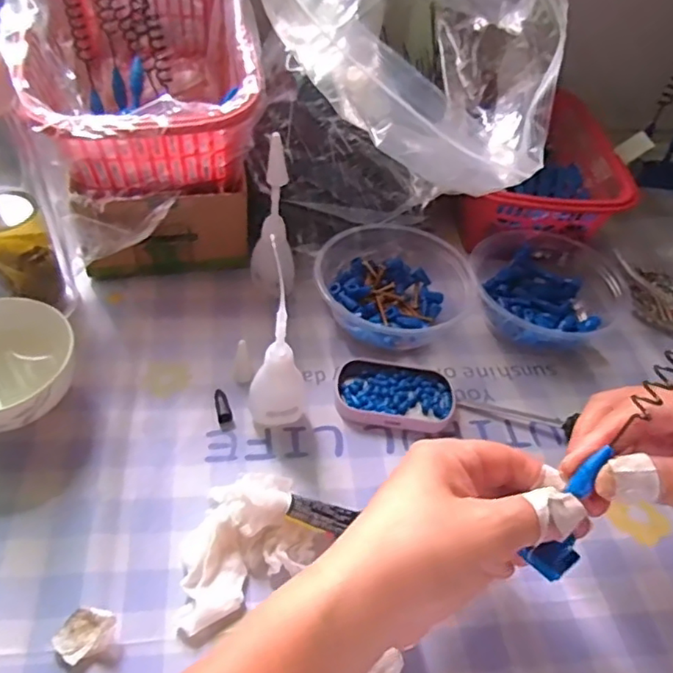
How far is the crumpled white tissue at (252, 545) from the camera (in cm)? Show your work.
Edges: (179, 634), (328, 538)
Actual size ≈ 9.6 cm
Apparent size = √((328 - 179)² + (634 - 538)²) = 177 px
Focal length ≈ 580 px
Distance = focal length · actual size / apparent size = 580 · 9.6 / 177 = 31.5 cm
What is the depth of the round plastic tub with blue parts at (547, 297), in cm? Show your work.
Edges: (479, 289), (625, 290)
Actual size ≈ 11.4 cm
Apparent size = √((625 - 479)² + (290 - 289)²) = 146 px
Distance = focal length · actual size / apparent size = 580 · 11.4 / 146 = 45.3 cm
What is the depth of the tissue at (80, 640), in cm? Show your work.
Edges: (61, 659), (115, 614)
Actual size ≈ 3.4 cm
Apparent size = √((115 - 61)² + (659 - 614)²) = 70 px
Distance = focal length · actual size / apparent size = 580 · 3.4 / 70 = 28.2 cm
